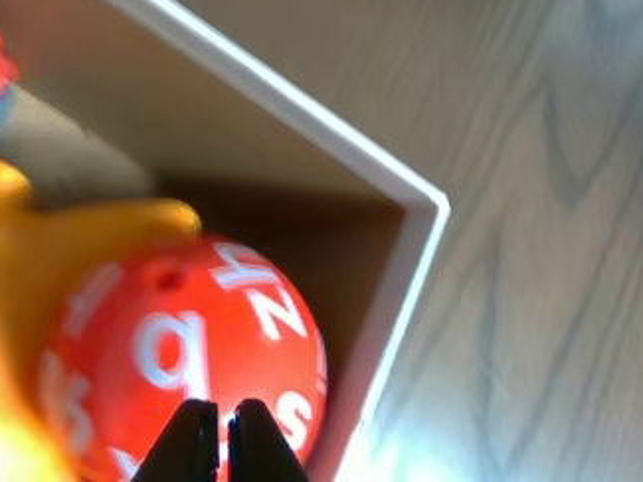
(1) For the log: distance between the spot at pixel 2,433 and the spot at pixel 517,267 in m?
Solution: It comes to 0.243 m.
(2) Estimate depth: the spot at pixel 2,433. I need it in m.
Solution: About 0.131 m.
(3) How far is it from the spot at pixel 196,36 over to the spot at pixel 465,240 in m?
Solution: About 0.192 m.
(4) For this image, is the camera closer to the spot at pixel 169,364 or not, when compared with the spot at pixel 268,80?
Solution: yep
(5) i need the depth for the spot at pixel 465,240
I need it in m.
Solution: 0.301 m.
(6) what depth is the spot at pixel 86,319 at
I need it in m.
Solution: It's roughly 0.126 m from the lens.
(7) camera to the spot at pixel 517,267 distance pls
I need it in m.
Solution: 0.315 m or so.
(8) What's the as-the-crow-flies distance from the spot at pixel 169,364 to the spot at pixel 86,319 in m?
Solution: Close to 0.021 m.
